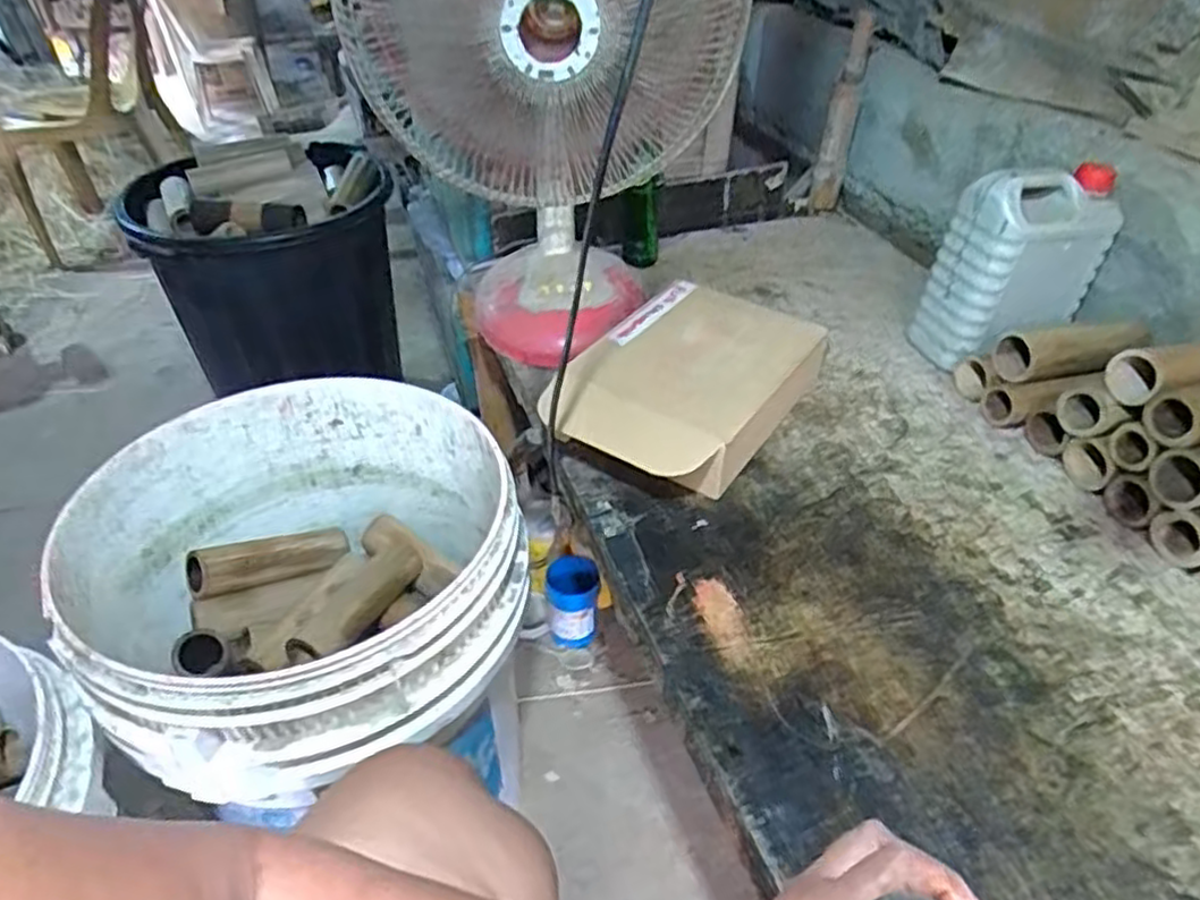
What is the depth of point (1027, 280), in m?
0.88
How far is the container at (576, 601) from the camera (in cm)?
128.1
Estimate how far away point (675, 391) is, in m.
0.82
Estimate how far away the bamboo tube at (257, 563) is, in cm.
93.1
